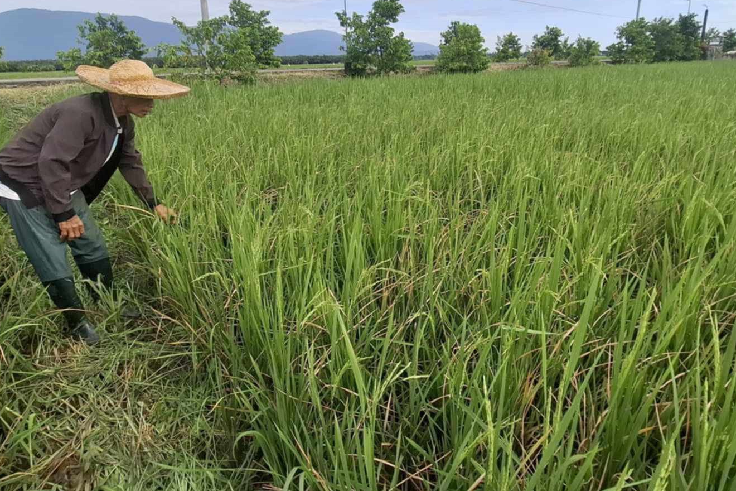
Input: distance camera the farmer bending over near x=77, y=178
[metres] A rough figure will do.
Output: about 2.15 m
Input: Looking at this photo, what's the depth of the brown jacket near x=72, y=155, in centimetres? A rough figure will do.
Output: about 200 cm
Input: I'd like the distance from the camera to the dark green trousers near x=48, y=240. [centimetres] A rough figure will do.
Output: about 203 cm
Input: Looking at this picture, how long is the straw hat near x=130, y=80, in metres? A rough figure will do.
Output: about 0.45 m
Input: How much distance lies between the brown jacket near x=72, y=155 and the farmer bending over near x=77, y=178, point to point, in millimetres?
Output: about 185 mm
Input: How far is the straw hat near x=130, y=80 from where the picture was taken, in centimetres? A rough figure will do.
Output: about 209 cm
